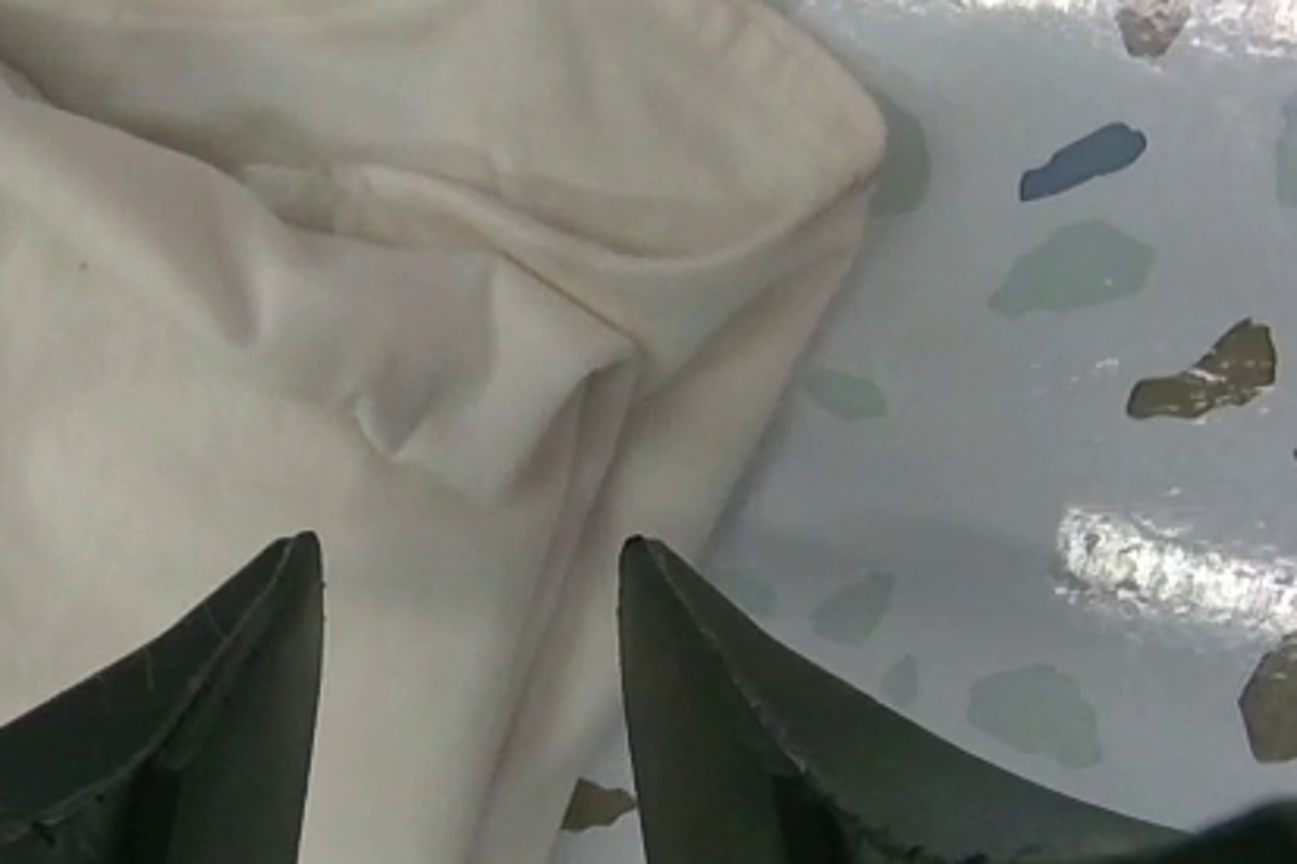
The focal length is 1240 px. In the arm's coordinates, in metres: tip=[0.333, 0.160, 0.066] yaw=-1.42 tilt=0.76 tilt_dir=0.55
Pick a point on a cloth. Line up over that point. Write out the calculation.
Cloth: at (29, 215)
Spot straight below the gripper: (548, 504)
Error right in the picture ≈ -0.067 m
Error up in the picture ≈ 0.041 m
Picture right, in the arm's axes = (cos(yaw), sin(yaw)) = (cos(-1.42), sin(-1.42)) = (0.150, -0.989)
Picture up, in the arm's axes = (-sin(yaw), cos(yaw)) = (0.989, 0.150)
Move = error right * picture right + error up * picture up = -0.067 * (0.150, -0.989) + 0.041 * (0.989, 0.150) = (0.030, 0.072) m
New position = tip + move = (0.333, 0.160) + (0.030, 0.072) = (0.363, 0.232) m
Length of the move = sqrt(0.030^2 + 0.072^2) = 0.078 m
Lined up already (within 0.02 m)? 0.078 >= 0.02, so no
